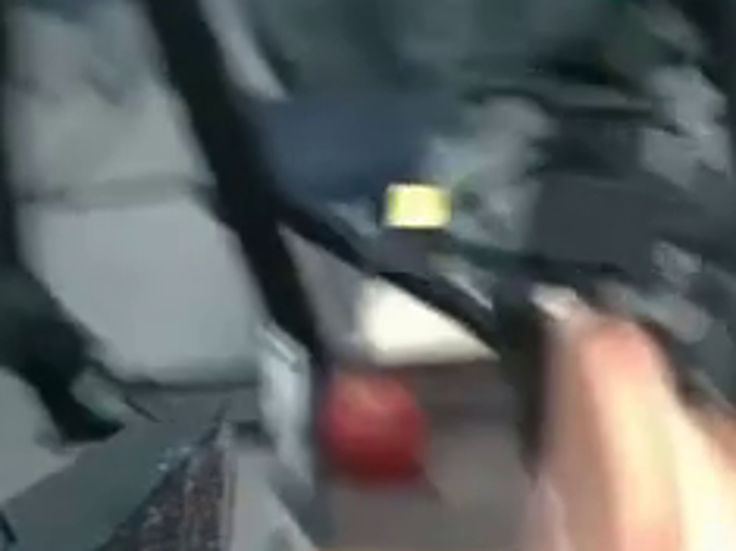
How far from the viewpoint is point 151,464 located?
8.5 centimetres

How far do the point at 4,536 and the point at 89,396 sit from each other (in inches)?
35.23

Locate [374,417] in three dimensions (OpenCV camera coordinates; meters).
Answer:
(0.006, 0.104, 0.746)

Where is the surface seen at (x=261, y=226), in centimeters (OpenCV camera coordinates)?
(-7.7, -3.6, 75.3)

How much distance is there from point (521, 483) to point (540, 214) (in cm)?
37.9

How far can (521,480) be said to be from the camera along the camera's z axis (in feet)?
2.472

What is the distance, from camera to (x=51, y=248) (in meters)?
3.343

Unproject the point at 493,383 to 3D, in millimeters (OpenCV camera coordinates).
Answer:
(104, 88, 832)

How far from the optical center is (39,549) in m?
0.070

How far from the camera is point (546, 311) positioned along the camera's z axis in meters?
0.417

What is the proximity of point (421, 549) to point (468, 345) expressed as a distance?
203mm

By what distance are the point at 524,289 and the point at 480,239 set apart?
1.13 inches

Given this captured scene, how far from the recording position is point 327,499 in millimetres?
784

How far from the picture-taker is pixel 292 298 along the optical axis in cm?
79.1

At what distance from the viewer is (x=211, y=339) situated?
8.730 feet

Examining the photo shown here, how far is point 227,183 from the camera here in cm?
73.1

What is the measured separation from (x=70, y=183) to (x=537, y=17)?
3567mm
